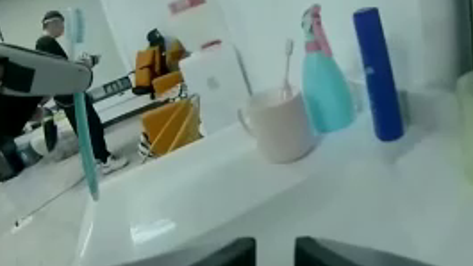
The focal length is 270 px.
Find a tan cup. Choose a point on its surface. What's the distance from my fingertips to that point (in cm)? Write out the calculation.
Where the fingertips would meet: at (255, 228), depth ≈ 10.7 cm
Tan cup: at (273, 118), depth ≈ 35.8 cm
Forward = object depth - fingertip depth = 35.8 - 10.7 = 25.1 cm
Right of the fingertips ≈ 1.0 cm
Down from the fingertips ≈ -3.0 cm
Total distance = √(forward² + right² + down²) = √(25.1² + 1.0² + (-3.0)²) = 25.3 cm
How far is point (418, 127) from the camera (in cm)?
35.2
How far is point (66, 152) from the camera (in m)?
2.863
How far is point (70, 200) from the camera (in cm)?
184.8
